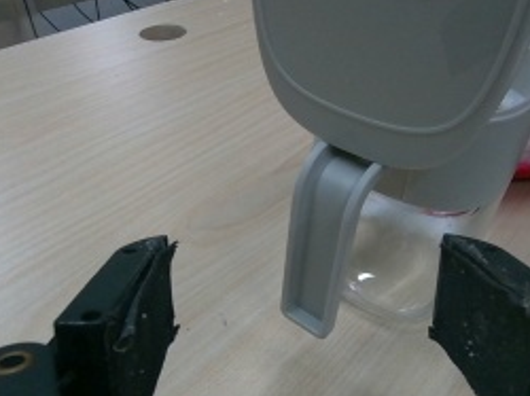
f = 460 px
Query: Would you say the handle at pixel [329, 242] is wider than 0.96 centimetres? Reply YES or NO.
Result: YES
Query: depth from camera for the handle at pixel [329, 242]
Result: About 146 millimetres.
